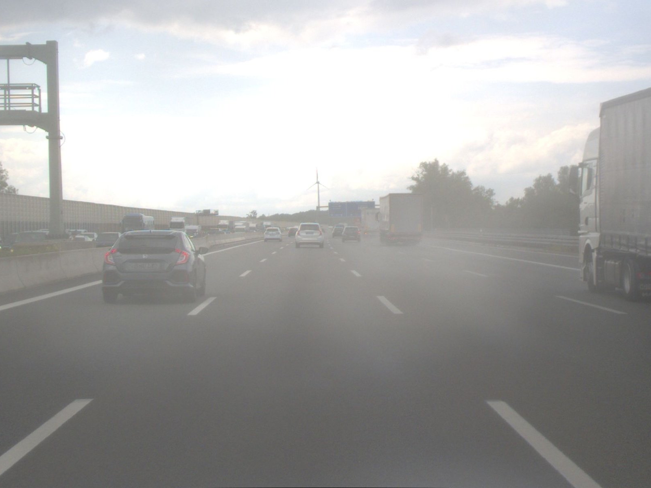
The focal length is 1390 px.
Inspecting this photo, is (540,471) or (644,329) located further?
(644,329)

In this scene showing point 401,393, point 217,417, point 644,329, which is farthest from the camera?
point 644,329

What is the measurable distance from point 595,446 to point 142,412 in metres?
3.67

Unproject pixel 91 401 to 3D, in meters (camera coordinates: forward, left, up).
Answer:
(11.91, 2.00, -1.34)

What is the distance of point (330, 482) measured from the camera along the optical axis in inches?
324

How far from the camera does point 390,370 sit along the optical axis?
14.5 meters

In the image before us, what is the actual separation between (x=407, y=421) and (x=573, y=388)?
270 cm

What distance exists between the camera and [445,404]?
11694mm

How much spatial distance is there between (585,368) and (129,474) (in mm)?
7493

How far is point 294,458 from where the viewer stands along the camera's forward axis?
910 cm

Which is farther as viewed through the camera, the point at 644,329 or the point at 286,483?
the point at 644,329

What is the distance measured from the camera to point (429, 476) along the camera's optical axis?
8460 mm

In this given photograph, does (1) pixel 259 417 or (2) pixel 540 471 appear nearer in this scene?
(2) pixel 540 471

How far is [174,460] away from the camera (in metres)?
8.95

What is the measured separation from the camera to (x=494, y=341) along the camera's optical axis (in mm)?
18132

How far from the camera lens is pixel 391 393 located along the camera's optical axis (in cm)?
1249

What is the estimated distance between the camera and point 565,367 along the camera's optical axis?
14806 millimetres

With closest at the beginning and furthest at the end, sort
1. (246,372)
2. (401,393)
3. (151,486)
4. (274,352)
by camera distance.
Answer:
(151,486)
(401,393)
(246,372)
(274,352)

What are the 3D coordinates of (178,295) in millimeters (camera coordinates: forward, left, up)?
(25071, 2649, -919)

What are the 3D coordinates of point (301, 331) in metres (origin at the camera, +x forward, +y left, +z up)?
(19.48, 0.33, -1.21)

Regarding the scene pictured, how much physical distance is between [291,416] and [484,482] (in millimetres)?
2960

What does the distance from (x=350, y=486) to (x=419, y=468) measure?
2.59 feet

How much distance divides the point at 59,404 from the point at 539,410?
13.2 ft
